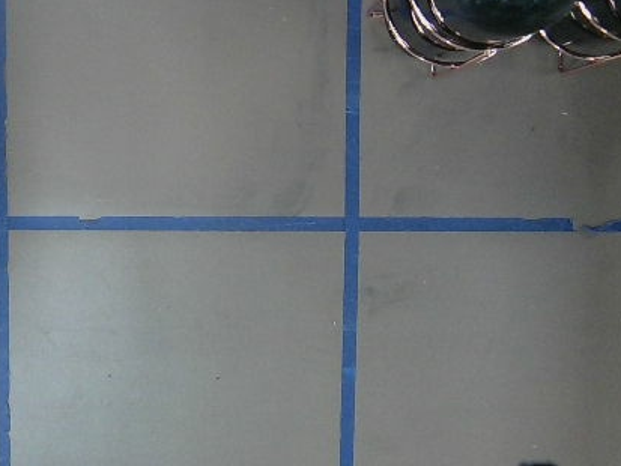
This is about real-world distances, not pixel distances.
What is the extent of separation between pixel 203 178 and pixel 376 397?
0.20 meters

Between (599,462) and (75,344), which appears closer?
(75,344)

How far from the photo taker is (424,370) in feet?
1.64

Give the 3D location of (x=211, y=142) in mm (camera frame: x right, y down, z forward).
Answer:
(-68, -63, 474)

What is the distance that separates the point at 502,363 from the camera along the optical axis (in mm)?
503

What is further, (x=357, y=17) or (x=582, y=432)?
(x=582, y=432)

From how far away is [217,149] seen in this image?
47.5 cm

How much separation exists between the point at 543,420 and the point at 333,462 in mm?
152

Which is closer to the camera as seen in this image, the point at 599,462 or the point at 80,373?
the point at 80,373

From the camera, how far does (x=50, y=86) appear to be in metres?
0.46

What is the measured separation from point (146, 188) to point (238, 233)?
7.1 centimetres

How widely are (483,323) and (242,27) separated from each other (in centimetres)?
26.5

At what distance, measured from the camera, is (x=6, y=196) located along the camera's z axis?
466 millimetres

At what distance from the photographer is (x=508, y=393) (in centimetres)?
50.6

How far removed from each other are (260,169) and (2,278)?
0.644 feet

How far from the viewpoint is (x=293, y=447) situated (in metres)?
0.50

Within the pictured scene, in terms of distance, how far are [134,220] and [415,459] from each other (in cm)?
26.1

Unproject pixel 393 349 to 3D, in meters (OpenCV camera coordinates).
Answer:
(0.058, 0.082, 0.496)

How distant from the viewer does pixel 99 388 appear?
48.3 centimetres

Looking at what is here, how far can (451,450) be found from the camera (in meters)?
0.51

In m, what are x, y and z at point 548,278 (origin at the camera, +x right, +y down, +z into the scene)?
(0.165, 0.032, 0.501)
